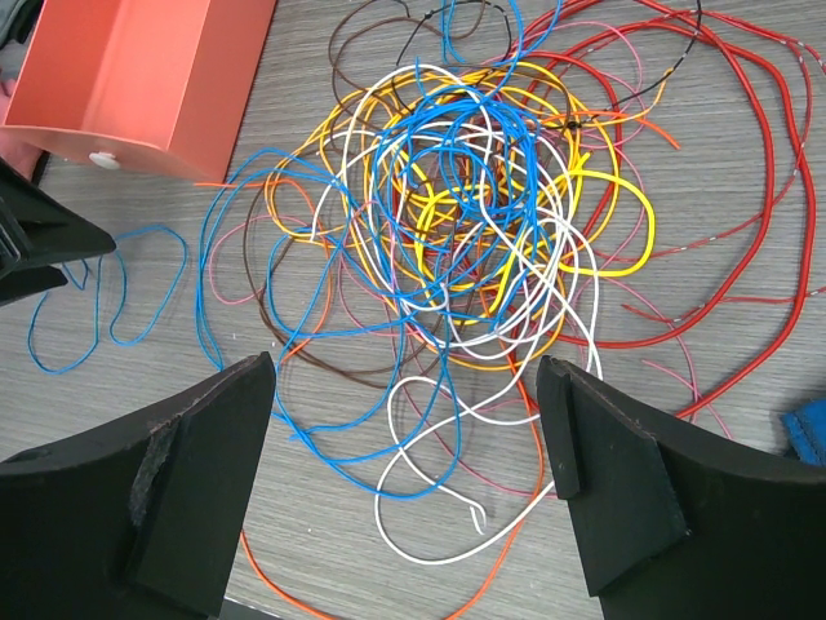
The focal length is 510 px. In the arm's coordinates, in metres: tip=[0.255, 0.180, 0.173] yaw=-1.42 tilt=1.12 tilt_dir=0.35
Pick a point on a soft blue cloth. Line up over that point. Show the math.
Soft blue cloth: at (804, 423)
Where the gripper would land: (504, 392)
Gap right in the image: about 0.138 m
Gap up in the image: about -0.015 m
Image right, in the arm's axes = (cos(yaw), sin(yaw)) = (cos(-1.42), sin(-1.42)) = (0.150, -0.989)
Image up, in the arm's axes = (-sin(yaw), cos(yaw)) = (0.989, 0.150)
Move = gap right * image right + gap up * image up = 0.138 * (0.150, -0.989) + (-0.015) * (0.989, 0.150) = (0.006, -0.139) m
New position = tip + move = (0.255, 0.180) + (0.006, -0.139) = (0.261, 0.041) m
Length of the move = sqrt(0.006^2 + (-0.139)^2) = 0.139 m
Already lined up (within 0.02 m)? 0.139 >= 0.02, so no
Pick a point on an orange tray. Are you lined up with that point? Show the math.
Orange tray: at (136, 84)
Where the gripper would land: (504, 392)
Gap right in the image: about -0.315 m
Gap up in the image: about 0.269 m
Image right, in the arm's axes = (cos(yaw), sin(yaw)) = (cos(-1.42), sin(-1.42)) = (0.150, -0.989)
Image up, in the arm's axes = (-sin(yaw), cos(yaw)) = (0.989, 0.150)
Move = gap right * image right + gap up * image up = -0.315 * (0.150, -0.989) + 0.269 * (0.989, 0.150) = (0.219, 0.352) m
New position = tip + move = (0.255, 0.180) + (0.219, 0.352) = (0.474, 0.532) m
Length of the move = sqrt(0.219^2 + 0.352^2) = 0.415 m
Lined up (within 0.02 m)? 0.415 >= 0.02, so no
